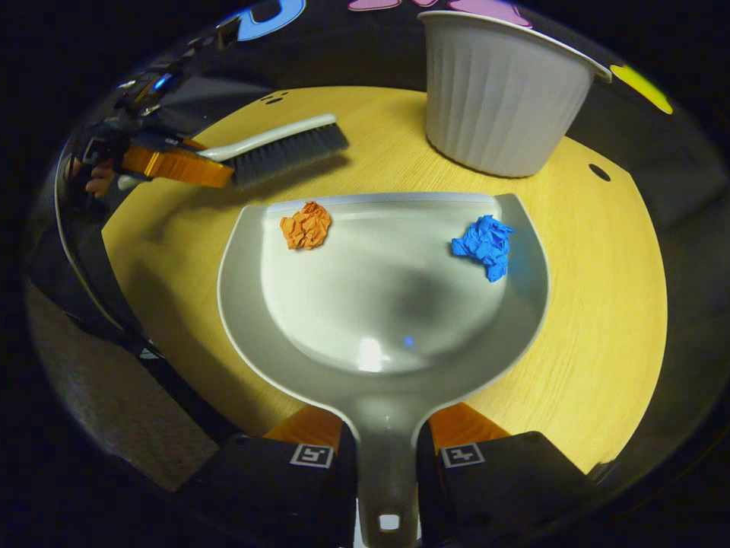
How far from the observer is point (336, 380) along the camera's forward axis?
13.0 cm

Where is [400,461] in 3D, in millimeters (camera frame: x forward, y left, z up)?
(70, -12, -86)

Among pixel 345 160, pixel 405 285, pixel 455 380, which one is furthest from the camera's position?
pixel 345 160

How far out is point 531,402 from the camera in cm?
12.9

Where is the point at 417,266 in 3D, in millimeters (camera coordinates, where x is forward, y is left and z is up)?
(169, -37, 6)

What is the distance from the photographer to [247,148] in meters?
0.184

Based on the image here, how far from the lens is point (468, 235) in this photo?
0.157 m

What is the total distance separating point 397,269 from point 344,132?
0.976ft

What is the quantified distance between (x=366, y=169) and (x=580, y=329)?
0.298 meters

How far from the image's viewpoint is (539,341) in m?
0.151

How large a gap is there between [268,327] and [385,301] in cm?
8.3

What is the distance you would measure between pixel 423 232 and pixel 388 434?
151 mm

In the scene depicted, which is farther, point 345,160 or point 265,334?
point 345,160

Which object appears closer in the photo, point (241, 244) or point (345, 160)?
point (241, 244)

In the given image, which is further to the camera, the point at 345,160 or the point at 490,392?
the point at 345,160

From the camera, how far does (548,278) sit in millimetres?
112

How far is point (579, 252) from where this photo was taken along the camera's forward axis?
0.181 metres

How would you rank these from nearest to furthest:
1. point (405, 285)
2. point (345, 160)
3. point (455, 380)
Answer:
point (455, 380) → point (405, 285) → point (345, 160)

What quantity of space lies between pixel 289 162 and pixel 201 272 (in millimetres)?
160

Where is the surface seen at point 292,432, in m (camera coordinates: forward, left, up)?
(0.083, 0.034, -0.079)

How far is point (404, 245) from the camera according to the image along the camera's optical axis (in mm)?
175

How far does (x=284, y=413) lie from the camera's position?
0.503 ft

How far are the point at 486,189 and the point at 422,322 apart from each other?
190mm
